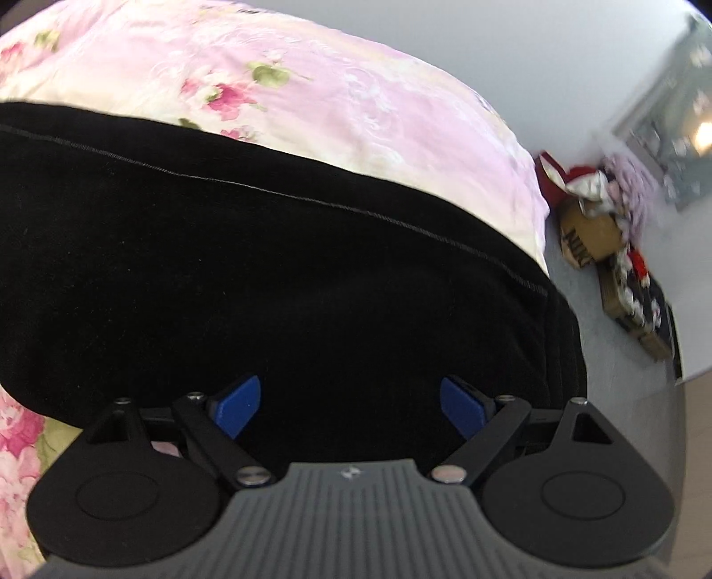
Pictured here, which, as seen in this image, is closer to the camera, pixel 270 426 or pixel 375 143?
pixel 270 426

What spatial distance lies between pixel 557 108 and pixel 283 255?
175.1cm

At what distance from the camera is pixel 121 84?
28.8 centimetres

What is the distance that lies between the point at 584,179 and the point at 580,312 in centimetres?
72.4

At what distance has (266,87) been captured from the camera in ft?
1.195

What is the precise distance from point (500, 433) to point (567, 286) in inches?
71.39

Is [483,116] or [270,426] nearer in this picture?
[270,426]

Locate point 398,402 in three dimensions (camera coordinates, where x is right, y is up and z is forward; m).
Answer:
(0.033, -0.072, 0.222)

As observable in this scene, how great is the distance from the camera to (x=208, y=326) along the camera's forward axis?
22.1cm

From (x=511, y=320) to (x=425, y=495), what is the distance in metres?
0.264

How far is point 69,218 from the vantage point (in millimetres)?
206

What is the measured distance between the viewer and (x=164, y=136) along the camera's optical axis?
27.1 cm

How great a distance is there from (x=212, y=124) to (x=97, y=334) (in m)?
0.254

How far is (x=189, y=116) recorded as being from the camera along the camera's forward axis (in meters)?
0.307

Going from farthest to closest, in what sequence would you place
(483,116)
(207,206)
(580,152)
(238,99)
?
(580,152) > (483,116) > (238,99) > (207,206)

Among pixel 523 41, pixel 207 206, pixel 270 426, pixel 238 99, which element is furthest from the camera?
pixel 523 41

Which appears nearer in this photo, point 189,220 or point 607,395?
point 189,220

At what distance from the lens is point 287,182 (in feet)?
0.940

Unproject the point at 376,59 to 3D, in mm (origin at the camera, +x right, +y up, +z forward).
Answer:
(45, 418, 474)

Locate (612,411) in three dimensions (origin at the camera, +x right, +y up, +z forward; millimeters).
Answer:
(1340, -578, 1242)

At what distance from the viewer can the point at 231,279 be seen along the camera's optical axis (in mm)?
239

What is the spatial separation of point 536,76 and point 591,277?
120.3 centimetres

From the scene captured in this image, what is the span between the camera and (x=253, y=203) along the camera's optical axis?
0.267 meters
